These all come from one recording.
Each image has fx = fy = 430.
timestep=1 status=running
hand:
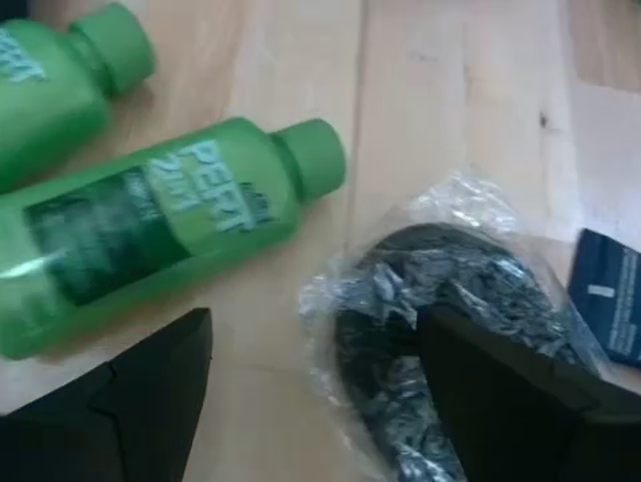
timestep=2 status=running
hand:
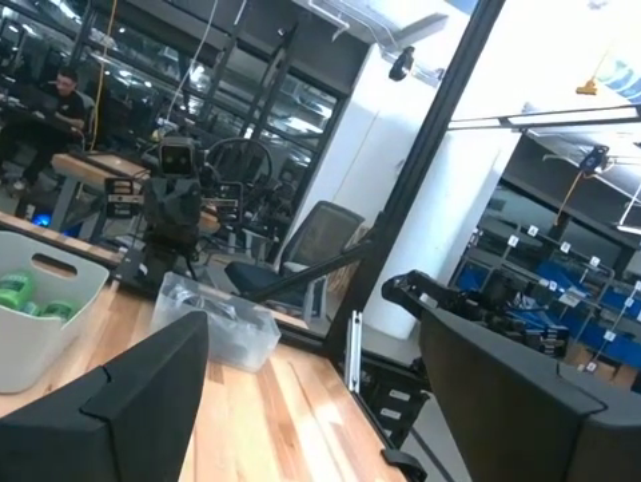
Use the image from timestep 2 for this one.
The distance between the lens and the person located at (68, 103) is 374 centimetres.
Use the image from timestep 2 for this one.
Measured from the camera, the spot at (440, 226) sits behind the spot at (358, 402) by 386 centimetres.
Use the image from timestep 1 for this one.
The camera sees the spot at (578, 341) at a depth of 15 centimetres.
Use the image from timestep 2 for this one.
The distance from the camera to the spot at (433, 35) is 416 centimetres.
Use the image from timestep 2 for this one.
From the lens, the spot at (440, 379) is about 10 centimetres away.
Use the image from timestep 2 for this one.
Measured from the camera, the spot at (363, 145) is 463 centimetres away.
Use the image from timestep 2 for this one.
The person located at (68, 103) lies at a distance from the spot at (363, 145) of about 289 centimetres.
